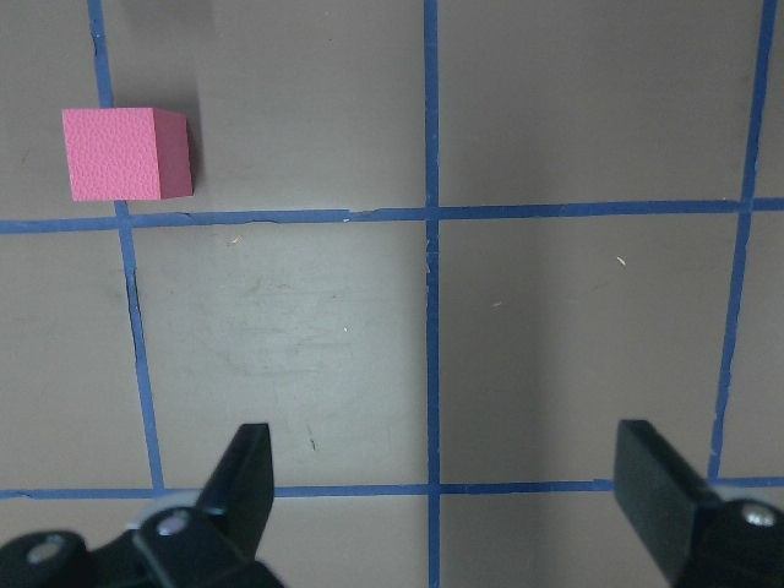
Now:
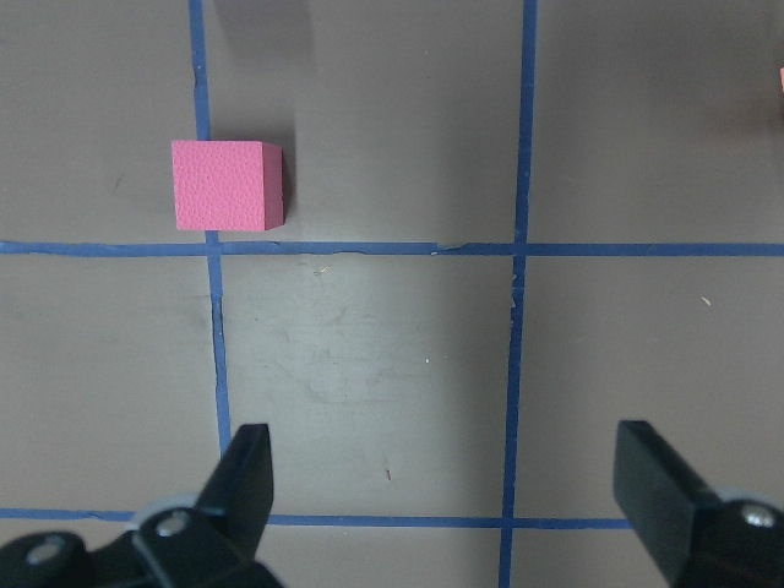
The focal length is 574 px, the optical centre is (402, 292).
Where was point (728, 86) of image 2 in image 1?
[632, 41]
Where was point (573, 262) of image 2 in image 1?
[486, 226]
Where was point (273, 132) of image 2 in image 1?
[177, 101]
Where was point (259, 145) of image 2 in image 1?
[150, 111]
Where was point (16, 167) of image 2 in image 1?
out of view
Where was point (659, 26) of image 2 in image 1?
out of view
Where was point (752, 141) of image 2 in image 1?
[660, 97]
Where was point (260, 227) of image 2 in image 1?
[156, 195]
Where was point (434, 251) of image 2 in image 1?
[346, 218]
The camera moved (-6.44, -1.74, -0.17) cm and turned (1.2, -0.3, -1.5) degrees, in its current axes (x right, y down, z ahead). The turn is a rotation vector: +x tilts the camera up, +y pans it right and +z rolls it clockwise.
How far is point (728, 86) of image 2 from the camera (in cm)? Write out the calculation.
Match in image 1: (632, 41)
Lens distortion: small
With the camera's turn undone = (632, 41) rotated by (-1.2, 0.3, 1.5) degrees = (640, 61)
Shift in x = 640 − 728 = -88 px
Pixels from centre = 640 − 402 = 238 px
Depth = (focal length × move right − pixels from centre × move ahead) ÷ shift = (574 × (-6.44) − 238 × (-0.17)) ÷ (-88) = (-3696.56 − (-40.46)) ÷ (-88) = -3656.1 ÷ (-88) = 41.5 cm
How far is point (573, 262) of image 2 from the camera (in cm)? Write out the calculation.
Match in image 1: (486, 226)
Lens distortion: small
With the camera's turn undone = (486, 226) rotated by (-1.2, 0.3, 1.5) degrees = (490, 240)
Shift in x = 490 − 573 = -83 px
Pixels from centre = 490 − 402 = 88 px
Depth = (focal length × move right − pixels from centre × move ahead) ÷ shift = (574 × (-6.44) − 88 × (-0.17)) ÷ (-83) = (-3696.56 − (-14.96)) ÷ (-83) = -3681.6 ÷ (-83) = 44.4 cm
